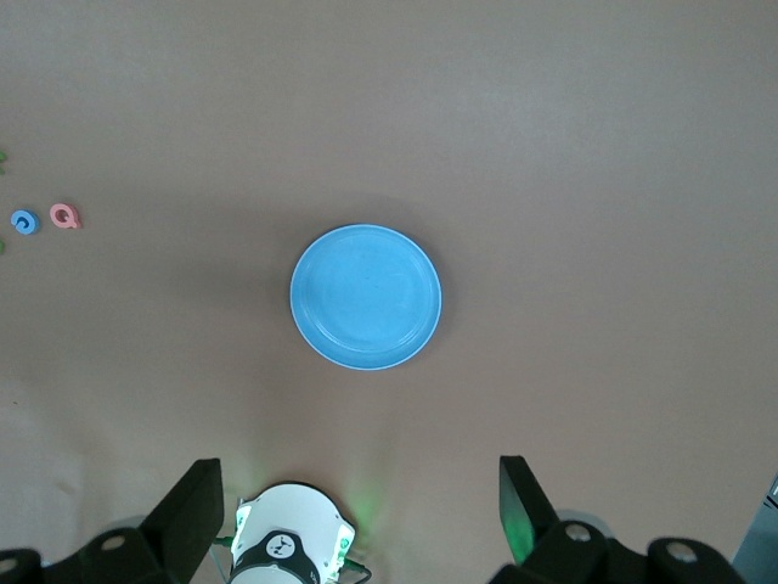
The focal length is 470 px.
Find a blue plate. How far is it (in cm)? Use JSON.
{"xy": [366, 285], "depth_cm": 63.1}
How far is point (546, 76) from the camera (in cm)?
55.0
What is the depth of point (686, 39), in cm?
53.1
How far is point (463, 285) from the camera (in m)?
0.627
